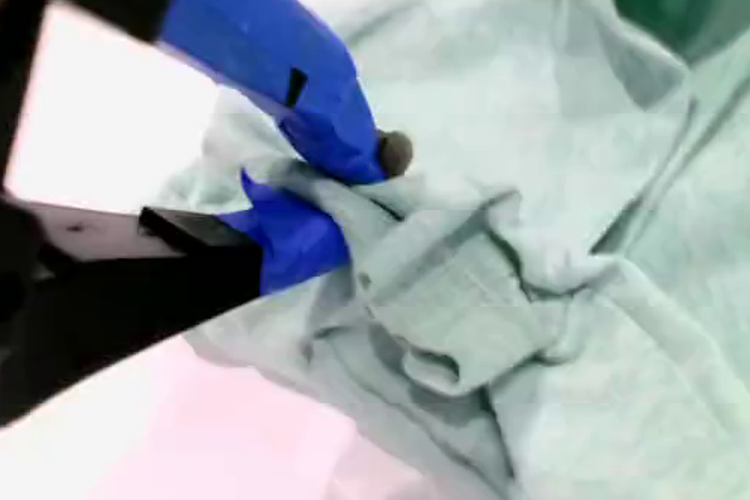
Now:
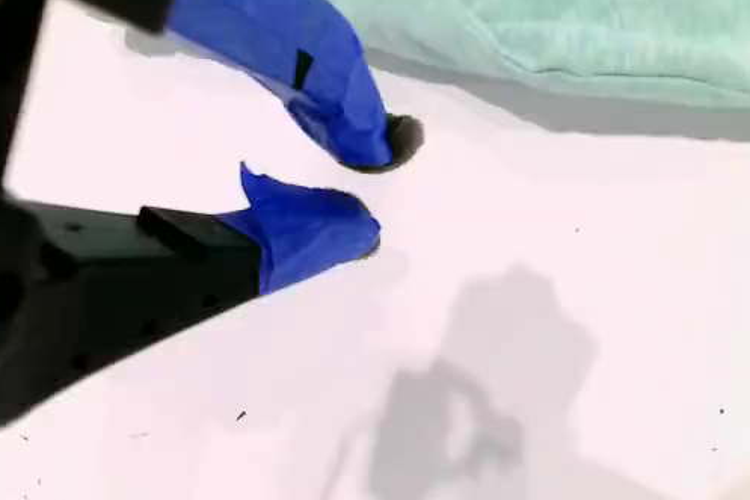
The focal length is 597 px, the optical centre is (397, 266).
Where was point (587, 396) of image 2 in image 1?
out of view
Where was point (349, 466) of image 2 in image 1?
out of view
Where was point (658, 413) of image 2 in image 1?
out of view
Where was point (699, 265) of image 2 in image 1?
out of view
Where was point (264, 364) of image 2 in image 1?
out of view
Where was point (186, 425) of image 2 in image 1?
out of view
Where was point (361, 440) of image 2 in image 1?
out of view
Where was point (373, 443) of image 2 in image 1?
out of view
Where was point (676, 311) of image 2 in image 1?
out of view
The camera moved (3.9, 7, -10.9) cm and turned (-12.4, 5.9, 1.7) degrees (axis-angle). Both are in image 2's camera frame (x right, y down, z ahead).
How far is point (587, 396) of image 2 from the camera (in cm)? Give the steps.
Match in image 1: out of view, so can't triangulate
Estimated depth ≈ 16.0 cm
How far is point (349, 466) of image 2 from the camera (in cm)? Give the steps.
Match in image 1: out of view, so can't triangulate
Estimated depth ≈ 20.0 cm
